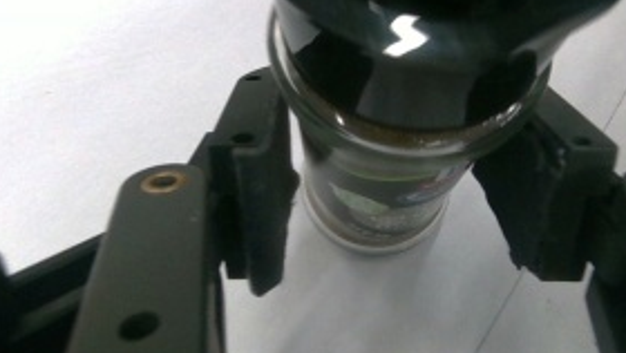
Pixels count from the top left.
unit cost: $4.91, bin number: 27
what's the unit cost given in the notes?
The unit cost is $4.91.
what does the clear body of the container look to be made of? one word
glass
Measure the spot at (332, 146) to the spot at (54, 126), straight line. I need it in cm.
12.5 centimetres
Is the jar near (374, 186) further back in the scene than the spot at (54, 126)?
Nope
Depth of the spot at (620, 5) from the viewer? I need it in cm.
16.1 centimetres
Guess how far the spot at (332, 146) is from the lens. I need it in cm.
6.2 centimetres
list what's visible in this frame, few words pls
glass jar, black lid, dark gripper fingers, white surface
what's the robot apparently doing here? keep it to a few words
gripping a jar
